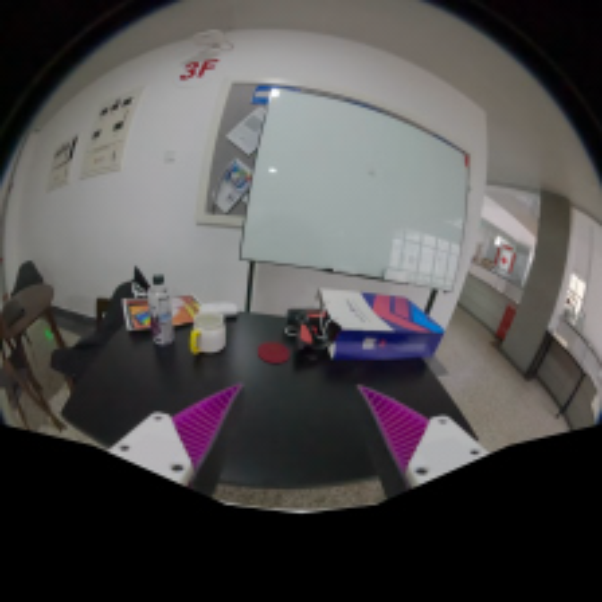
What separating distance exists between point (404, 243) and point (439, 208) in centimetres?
31.6

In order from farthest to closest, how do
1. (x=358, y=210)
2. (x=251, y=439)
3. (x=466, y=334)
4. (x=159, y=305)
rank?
(x=466, y=334) → (x=358, y=210) → (x=159, y=305) → (x=251, y=439)

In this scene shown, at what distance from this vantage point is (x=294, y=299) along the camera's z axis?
1.60 m

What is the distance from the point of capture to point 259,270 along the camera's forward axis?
1.49 metres

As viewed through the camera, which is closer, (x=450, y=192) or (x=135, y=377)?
(x=135, y=377)

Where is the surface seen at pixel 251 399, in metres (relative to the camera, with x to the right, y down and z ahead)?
(-0.107, 0.212, 0.465)

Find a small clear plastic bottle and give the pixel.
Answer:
[159, 315]

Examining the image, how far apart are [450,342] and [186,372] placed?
303.5 centimetres

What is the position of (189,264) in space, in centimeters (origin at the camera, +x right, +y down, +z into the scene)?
(-75.0, -23.8, 144.0)

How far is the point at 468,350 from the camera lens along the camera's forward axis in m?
2.43

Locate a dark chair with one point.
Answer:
[28,318]

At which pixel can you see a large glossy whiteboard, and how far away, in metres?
(350, 194), 0.986 metres

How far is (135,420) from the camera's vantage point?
0.32 meters

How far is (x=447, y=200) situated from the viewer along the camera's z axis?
1.03 meters

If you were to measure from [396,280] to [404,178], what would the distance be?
532mm

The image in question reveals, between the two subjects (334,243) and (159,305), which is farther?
(334,243)

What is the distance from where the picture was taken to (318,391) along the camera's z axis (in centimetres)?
52.7

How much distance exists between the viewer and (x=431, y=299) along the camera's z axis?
53.75 inches

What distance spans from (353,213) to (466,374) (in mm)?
2117

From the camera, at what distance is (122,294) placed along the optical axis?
31.00 inches
